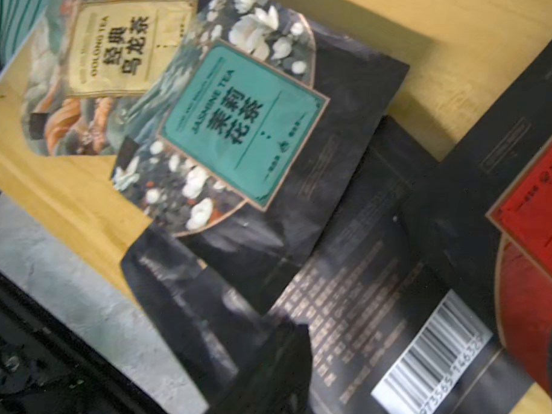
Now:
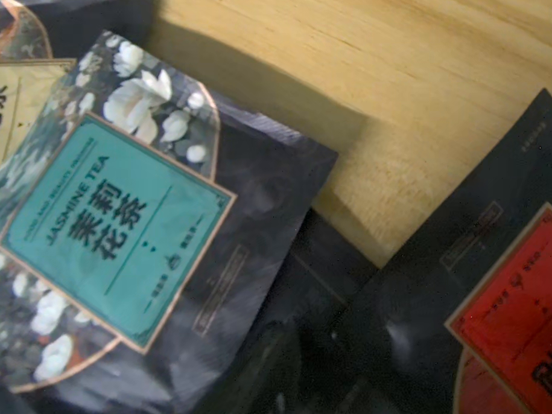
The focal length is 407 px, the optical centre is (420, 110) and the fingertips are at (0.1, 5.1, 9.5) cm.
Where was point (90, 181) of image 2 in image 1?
[221, 88]
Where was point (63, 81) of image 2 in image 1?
[196, 17]
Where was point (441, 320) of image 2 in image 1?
[482, 212]
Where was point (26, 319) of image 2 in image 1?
[179, 187]
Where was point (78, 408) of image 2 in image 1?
[218, 249]
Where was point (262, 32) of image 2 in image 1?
out of view
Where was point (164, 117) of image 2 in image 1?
[273, 42]
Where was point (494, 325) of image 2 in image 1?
[528, 215]
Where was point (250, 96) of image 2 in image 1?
[339, 23]
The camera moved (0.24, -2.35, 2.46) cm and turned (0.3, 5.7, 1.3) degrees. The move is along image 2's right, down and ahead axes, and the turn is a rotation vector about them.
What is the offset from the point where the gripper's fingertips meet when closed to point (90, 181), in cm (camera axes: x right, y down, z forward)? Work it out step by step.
In image 1: (221, 88)
Lens distortion: small, but non-square pixels can throw off triangulation
Depth by eye: about 10.7 cm
Right of the camera: about -8.7 cm
Down from the camera: about 1.7 cm
From the fingertips = (right, down, depth) - fingertips = (-8.7, 1.7, 10.7) - (0.1, 5.1, 9.5) = (-8.8, -3.4, 1.2) cm
Would the fingertips close on that exact spot? no
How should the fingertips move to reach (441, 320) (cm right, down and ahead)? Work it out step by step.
In image 1: (482, 212)
Lens distortion: small
Corrected for the turn = (482, 212) rotated by (-0.3, -5.7, -1.3) degrees = (443, 212)
Disparity in y = 212 - 320 = -108 px
Pixels from centre = 212 - 110 = 102 px
Depth = (focal length * move down - pixels from centre * move ahead) / disparity = (407 * (-2.35) - 102 * 2.46) / (-108) = (-956.45 - 250.92) / (-108) = -1207.37 / (-108) = 11.2 cm
Right of the camera: about 0.6 cm
Down from the camera: about 5.4 cm
From the fingertips = (right, down, depth) - fingertips = (0.6, 5.4, 11.2) - (0.1, 5.1, 9.5) = (0.5, 0.3, 1.7) cm
Would the fingertips close on that exact spot? maybe
